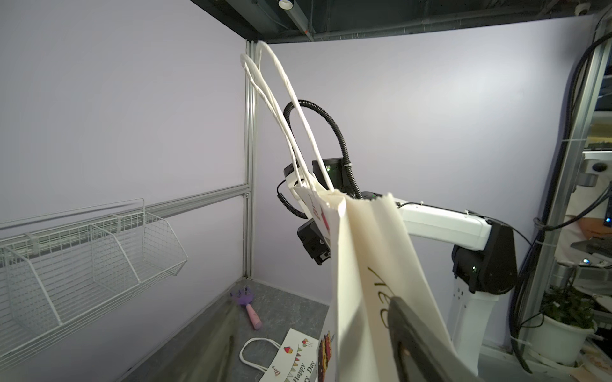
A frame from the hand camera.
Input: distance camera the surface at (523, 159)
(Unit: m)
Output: 0.62
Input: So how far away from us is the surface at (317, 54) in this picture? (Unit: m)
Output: 0.79
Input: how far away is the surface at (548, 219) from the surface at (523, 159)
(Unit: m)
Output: 0.17
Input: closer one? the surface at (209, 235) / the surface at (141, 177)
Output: surface at (141, 177)
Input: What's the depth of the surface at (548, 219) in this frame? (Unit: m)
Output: 0.60
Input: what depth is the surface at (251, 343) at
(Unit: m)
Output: 0.65
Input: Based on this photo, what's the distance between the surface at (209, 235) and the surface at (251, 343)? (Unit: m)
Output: 0.36
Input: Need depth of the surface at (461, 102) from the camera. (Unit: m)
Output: 0.65
